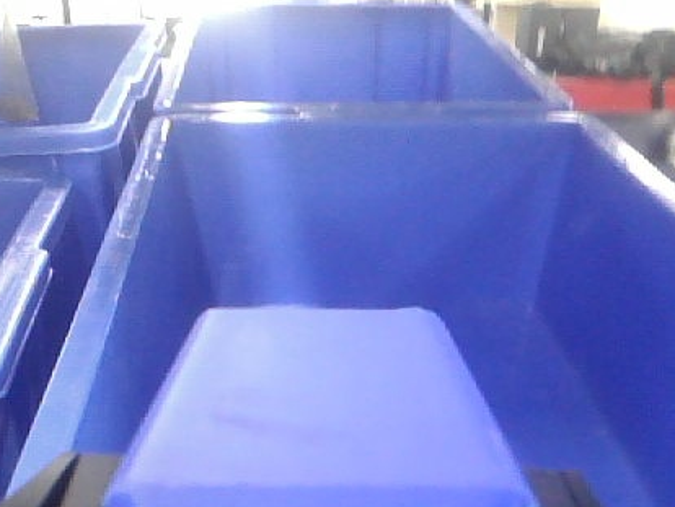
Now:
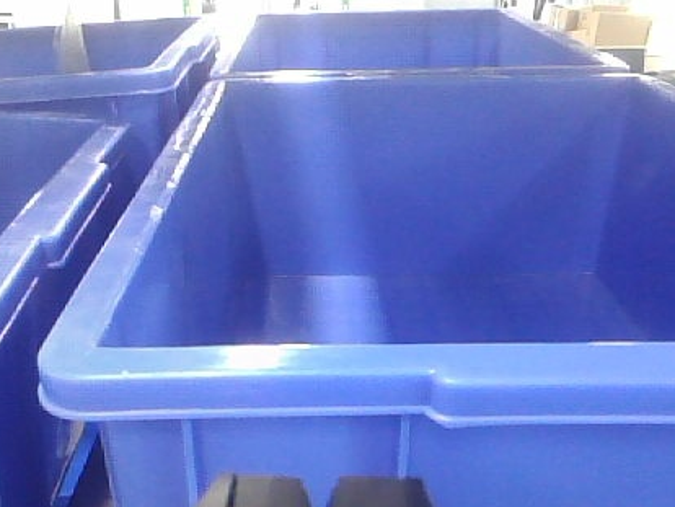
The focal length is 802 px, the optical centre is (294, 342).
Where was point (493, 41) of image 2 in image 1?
[444, 42]
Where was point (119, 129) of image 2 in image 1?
[61, 193]
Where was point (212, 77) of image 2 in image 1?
[156, 111]
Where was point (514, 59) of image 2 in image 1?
[463, 71]
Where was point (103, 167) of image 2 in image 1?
[44, 255]
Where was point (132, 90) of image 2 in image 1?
[73, 148]
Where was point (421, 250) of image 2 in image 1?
[368, 284]
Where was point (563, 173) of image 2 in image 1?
[506, 212]
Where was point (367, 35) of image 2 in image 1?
[317, 30]
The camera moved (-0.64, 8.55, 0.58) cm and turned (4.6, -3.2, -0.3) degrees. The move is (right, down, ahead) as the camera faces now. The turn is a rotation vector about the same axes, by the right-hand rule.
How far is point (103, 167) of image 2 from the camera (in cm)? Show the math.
Same point in image 1: (44, 255)
Lens distortion: small
Corrected for the turn = (44, 255) rotated by (-4.6, 3.2, 0.3) degrees = (94, 319)
Shift in y = 319 - 167 = 152 px
Pixels from centre = 319 - 342 = -23 px
Depth = (focal length × move down - pixels from centre × move ahead) / shift = (802 × 8.55 - (-23) × 0.58) / 152 = (6857.1 - (-13.34)) / 152 = 6870.44 / 152 = 45.2 cm
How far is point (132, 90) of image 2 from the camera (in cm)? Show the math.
Same point in image 1: (73, 148)
Lens distortion: small
Corrected for the turn = (73, 148) rotated by (-4.6, 3.2, 0.3) degrees = (124, 216)
Shift in y = 216 - 90 = 126 px
Pixels from centre = 216 - 342 = -126 px
Depth = (focal length × move down - pixels from centre × move ahead) / shift = (802 × 8.55 - (-126) × 0.58) / 126 = (6857.1 - (-73.08)) / 126 = 6930.18 / 126 = 55.0 cm
